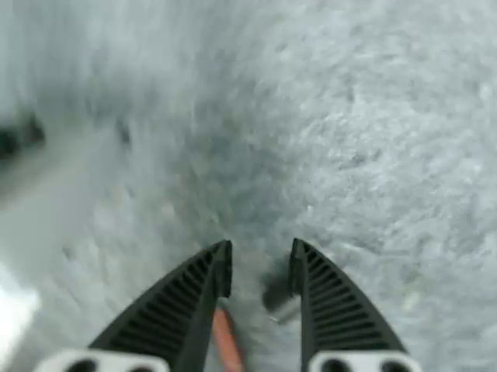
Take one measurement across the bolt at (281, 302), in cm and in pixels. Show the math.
Physical size: about 2.5 cm
Edge pixels: (273, 271), (286, 322)
Size in the image = sqrt((286 - 273)^2 + (322 - 271)^2) = 53 px
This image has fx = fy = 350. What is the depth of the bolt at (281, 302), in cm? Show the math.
Distance = focal length * physical size / size in the image = 350 * 2.5 / 53 = 16.5 cm
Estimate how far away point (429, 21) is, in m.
0.18
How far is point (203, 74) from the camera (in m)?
0.20
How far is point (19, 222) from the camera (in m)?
0.22
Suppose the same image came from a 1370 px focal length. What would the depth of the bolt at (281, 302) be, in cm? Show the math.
Distance = focal length * physical size / size in the image = 1370 * 2.5 / 53 = 64.6 cm
